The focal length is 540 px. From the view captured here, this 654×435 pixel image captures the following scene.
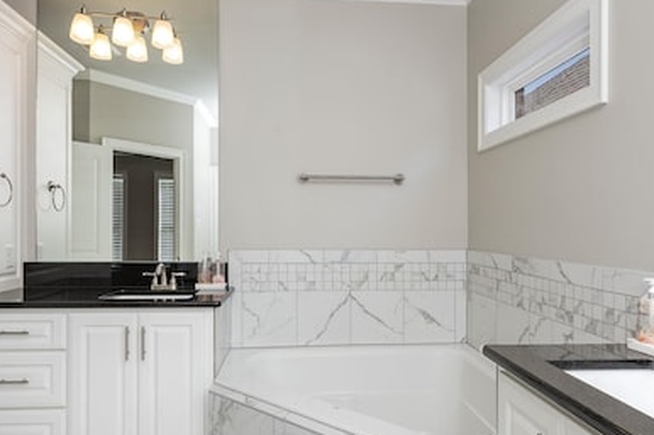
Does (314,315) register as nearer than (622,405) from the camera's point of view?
No

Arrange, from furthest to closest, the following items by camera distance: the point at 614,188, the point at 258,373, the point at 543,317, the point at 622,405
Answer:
the point at 258,373 → the point at 543,317 → the point at 614,188 → the point at 622,405

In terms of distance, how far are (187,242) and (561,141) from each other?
1954 millimetres

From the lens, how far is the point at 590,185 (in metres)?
1.94

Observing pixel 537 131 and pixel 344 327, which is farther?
pixel 344 327

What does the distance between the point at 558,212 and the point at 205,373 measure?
5.42 ft

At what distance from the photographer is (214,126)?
3087mm

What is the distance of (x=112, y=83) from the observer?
10.0 feet

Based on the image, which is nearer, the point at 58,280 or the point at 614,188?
the point at 614,188

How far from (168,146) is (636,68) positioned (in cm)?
228

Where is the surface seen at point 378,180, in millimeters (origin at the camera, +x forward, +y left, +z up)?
(3116, -297, 205)

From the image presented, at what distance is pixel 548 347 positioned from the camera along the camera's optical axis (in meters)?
1.48

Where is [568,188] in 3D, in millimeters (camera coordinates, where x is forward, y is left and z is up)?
(2080, -927, 107)

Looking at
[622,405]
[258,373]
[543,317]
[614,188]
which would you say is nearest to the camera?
[622,405]

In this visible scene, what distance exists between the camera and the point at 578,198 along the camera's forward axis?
2013 mm

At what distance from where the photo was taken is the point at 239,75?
10.2 feet

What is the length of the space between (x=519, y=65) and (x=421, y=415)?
1.80 meters

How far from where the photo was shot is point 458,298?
3.13 meters

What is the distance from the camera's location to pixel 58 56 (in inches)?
120

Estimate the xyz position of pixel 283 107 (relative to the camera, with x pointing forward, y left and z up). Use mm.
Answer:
(3124, 239, 609)

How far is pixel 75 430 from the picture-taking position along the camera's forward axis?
7.71 ft

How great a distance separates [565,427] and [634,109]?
109 centimetres

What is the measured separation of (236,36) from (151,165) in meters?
0.85
